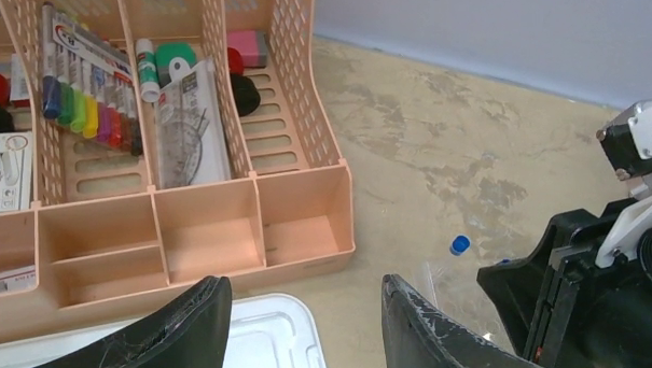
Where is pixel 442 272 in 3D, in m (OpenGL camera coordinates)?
(0.118, -0.090, -0.466)

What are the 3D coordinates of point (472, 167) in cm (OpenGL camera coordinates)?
(17.5, 2.0, -55.3)

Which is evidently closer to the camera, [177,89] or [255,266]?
[255,266]

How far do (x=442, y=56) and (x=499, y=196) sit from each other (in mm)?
230

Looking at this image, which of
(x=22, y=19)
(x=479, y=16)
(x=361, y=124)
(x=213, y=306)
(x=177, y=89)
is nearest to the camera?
(x=213, y=306)

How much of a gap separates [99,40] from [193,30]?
4.11 inches

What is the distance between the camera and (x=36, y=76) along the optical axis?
0.40 metres

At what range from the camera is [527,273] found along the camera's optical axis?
0.867ft

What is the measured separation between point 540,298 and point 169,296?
0.910 feet

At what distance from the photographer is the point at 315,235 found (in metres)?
0.46

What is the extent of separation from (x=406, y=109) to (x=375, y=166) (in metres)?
0.11

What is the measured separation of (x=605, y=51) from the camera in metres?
0.63

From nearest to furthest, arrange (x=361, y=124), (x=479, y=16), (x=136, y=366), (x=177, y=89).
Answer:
(x=136, y=366) → (x=177, y=89) → (x=361, y=124) → (x=479, y=16)

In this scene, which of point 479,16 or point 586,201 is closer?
point 586,201

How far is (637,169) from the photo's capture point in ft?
0.63

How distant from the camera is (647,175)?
0.20 meters

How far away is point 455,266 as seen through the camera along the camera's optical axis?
47.2 centimetres

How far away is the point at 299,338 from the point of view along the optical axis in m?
0.39

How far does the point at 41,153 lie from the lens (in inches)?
14.94

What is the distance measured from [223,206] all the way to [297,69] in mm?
175

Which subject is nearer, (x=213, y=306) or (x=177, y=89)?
(x=213, y=306)

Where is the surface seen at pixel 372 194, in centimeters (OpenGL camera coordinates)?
(5.0, -1.2, -50.3)

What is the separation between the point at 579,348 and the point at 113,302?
0.32 m
